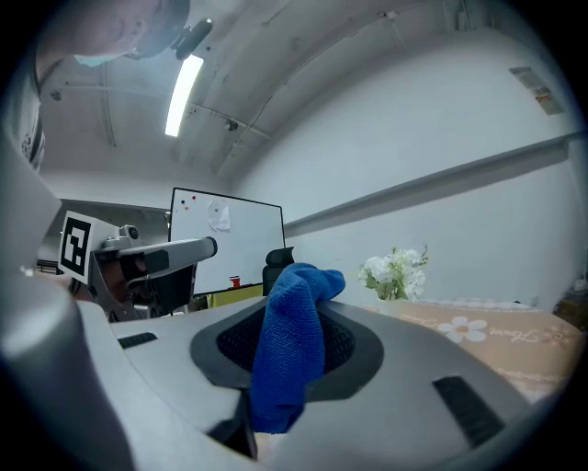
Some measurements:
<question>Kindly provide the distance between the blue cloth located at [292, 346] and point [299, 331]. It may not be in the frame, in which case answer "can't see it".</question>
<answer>I'd say 1.0 centimetres.</answer>
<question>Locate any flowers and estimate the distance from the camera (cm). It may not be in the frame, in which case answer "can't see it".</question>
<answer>[394, 271], 21.9 centimetres</answer>
